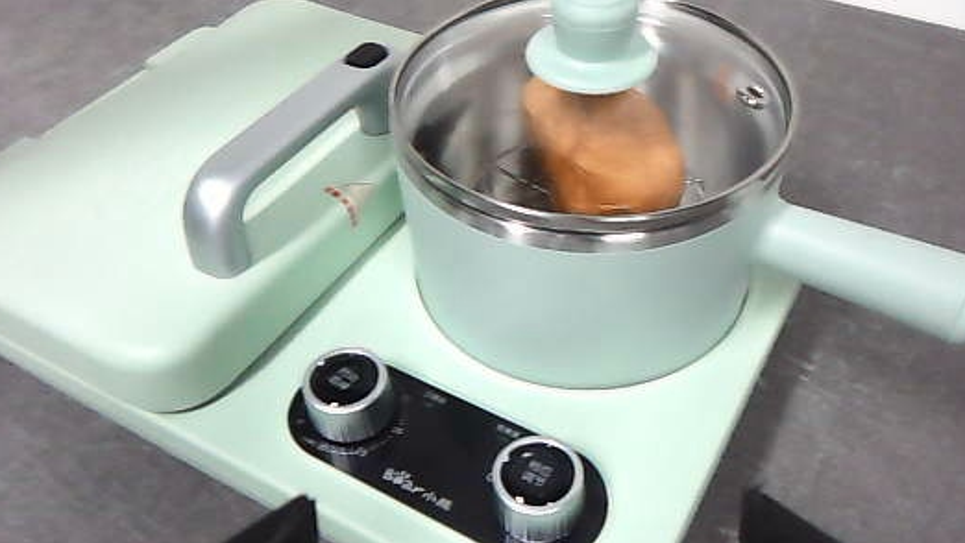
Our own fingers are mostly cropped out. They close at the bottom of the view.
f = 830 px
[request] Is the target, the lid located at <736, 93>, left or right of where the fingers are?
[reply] right
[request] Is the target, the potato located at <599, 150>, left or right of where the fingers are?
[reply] right
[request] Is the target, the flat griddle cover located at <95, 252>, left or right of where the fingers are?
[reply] left
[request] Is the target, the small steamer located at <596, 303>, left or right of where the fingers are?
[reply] right
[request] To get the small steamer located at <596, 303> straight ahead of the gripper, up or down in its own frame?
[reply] down
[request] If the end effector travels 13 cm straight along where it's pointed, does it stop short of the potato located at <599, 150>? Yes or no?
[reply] yes
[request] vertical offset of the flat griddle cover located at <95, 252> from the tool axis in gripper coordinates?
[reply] down 2.9 cm
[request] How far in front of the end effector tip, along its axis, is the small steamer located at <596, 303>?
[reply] 18.5 cm
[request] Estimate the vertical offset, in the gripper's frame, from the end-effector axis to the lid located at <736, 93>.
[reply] up 3.6 cm
